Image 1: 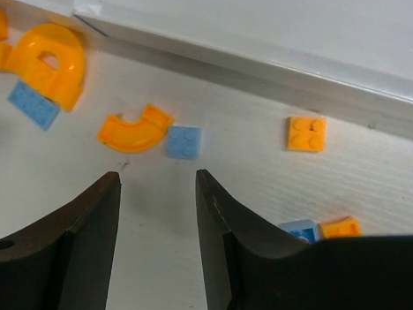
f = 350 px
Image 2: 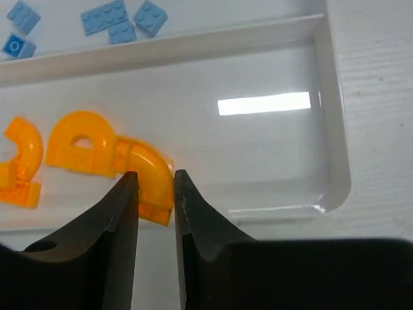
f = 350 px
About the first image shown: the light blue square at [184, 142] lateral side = Right
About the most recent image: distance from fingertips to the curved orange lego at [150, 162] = 0.8 cm
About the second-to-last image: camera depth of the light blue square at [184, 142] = 18.0 cm
